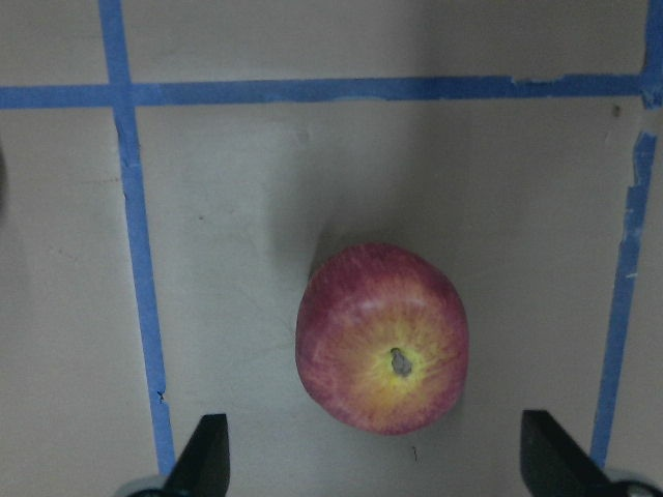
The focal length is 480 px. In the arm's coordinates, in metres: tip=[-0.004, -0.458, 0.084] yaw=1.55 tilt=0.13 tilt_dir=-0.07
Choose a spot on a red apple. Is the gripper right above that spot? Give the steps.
Red apple: at (380, 351)
Going straight down, the gripper lands at: (367, 382)
Offset right in the image ≈ 0.006 m
Offset up in the image ≈ 0.013 m
Image right, in the arm's axes = (cos(yaw), sin(yaw)) = (cos(1.55), sin(1.55)) = (0.021, 1.000)
Image up, in the arm's axes = (-sin(yaw), cos(yaw)) = (-1.000, 0.021)
Move = offset right * image right + offset up * image up = 0.006 * (0.021, 1.000) + 0.013 * (-1.000, 0.021) = (-0.013, 0.006) m
New position = tip + move = (-0.004, -0.458) + (-0.013, 0.006) = (-0.017, -0.452) m
Distance to move = sqrt((-0.013)^2 + 0.006^2) = 0.014 m
Lined up (within 0.02 m)? 0.014 < 0.02, so yes
